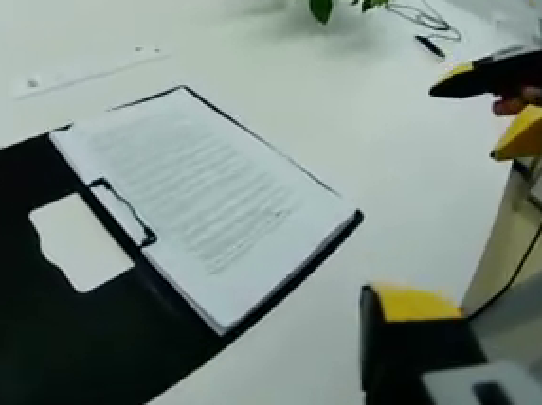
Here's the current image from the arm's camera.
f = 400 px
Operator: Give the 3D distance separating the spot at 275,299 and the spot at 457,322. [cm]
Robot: That's roughly 27.1 cm.
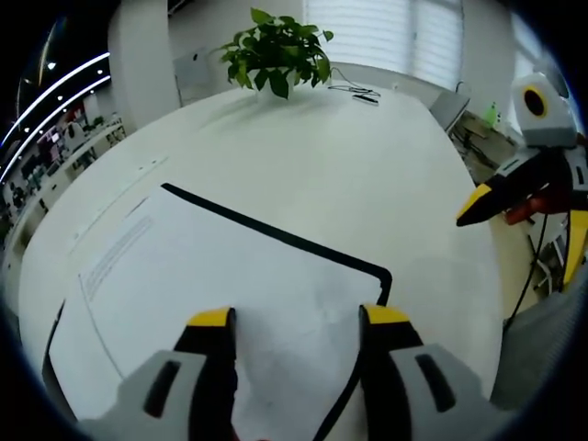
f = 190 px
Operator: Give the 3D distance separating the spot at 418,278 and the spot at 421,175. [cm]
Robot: That's roughly 18.6 cm.
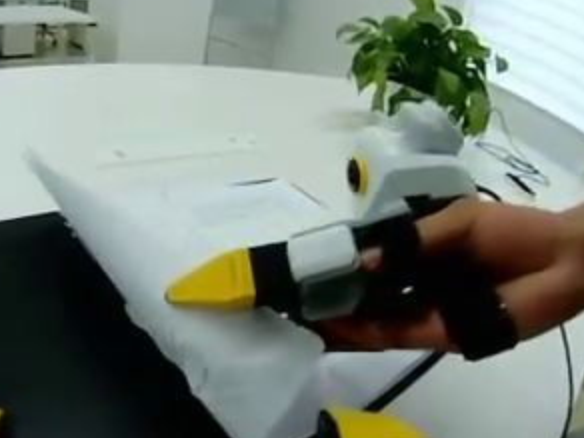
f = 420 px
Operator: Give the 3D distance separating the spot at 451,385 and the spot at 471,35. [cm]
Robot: That's roughly 84.9 cm.
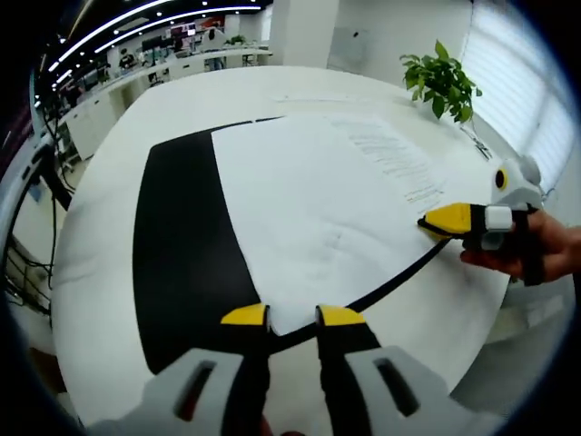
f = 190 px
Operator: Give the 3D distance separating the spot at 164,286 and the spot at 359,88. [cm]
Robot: That's roughly 84.7 cm.
